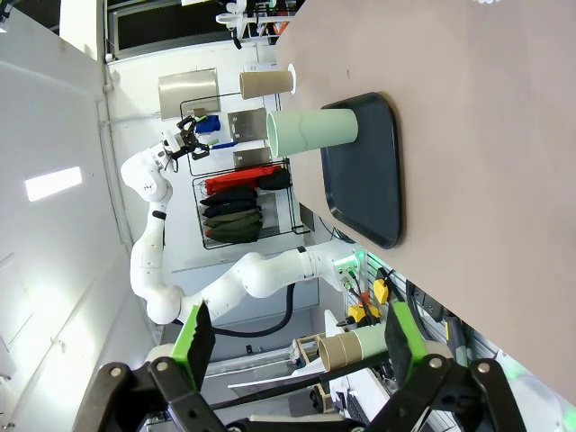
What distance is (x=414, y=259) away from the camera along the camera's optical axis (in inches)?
18.92

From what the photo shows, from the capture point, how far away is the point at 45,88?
6.726 ft

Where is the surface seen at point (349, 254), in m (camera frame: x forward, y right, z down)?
(1.052, 0.194, 0.088)

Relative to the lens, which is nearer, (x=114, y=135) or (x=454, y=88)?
(x=454, y=88)

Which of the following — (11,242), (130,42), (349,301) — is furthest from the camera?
(130,42)

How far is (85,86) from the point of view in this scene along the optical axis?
9.457 feet

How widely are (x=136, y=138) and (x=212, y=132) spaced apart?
40.91 inches

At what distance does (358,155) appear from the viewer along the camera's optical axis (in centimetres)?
60.6

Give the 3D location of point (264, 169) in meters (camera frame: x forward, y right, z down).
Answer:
(4.213, -0.343, -0.756)

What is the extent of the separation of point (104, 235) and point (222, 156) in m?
1.822

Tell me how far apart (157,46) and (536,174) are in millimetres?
4544

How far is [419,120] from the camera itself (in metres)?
0.397

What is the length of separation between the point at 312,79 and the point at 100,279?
315.3 cm

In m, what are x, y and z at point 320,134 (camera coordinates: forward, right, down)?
(0.561, 0.054, -0.165)

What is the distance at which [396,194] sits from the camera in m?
0.477

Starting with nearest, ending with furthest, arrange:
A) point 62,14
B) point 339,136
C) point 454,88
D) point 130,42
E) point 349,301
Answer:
point 454,88, point 339,136, point 349,301, point 62,14, point 130,42

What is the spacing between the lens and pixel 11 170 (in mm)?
1614

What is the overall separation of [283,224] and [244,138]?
1.347 metres

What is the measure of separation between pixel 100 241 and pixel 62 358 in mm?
1567

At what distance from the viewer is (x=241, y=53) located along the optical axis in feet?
12.795

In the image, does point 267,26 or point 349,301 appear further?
point 267,26

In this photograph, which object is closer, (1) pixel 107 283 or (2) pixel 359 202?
(2) pixel 359 202

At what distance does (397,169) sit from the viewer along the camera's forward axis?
18.38 inches
